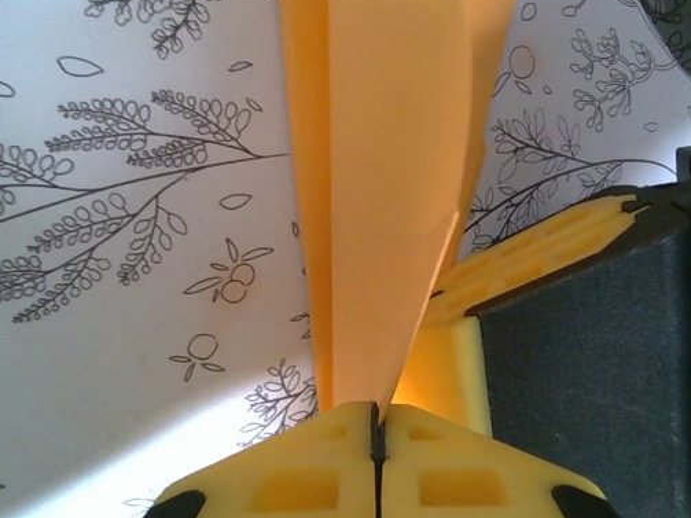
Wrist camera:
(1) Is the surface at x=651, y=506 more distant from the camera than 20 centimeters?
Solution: no
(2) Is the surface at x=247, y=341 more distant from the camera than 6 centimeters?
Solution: yes
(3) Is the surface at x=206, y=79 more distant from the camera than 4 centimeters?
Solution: yes
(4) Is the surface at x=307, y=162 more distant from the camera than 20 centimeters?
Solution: no
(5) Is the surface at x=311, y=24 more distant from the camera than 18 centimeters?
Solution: no
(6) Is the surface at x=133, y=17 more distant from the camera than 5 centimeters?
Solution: yes
